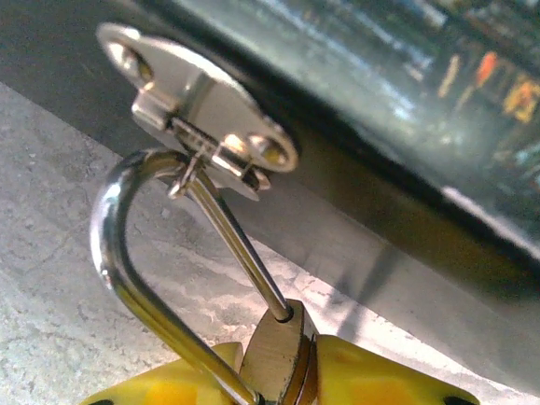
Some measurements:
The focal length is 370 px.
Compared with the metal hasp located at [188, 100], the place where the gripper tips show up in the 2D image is lower.
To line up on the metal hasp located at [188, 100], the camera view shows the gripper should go up.
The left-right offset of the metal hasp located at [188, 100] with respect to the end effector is 1.1 cm left.
